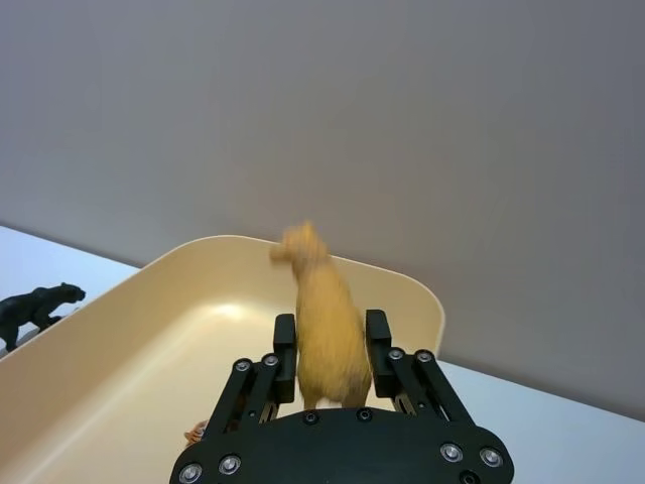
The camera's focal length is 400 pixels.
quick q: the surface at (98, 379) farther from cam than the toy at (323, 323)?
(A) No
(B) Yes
(B)

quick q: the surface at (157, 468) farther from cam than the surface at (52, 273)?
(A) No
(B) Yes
(A)

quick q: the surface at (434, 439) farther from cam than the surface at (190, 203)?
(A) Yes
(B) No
(B)

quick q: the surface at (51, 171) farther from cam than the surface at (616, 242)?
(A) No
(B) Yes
(B)

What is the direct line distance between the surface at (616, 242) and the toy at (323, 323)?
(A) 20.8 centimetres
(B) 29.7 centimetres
(A)

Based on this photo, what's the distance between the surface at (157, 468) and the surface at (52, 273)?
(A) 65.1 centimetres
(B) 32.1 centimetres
(B)

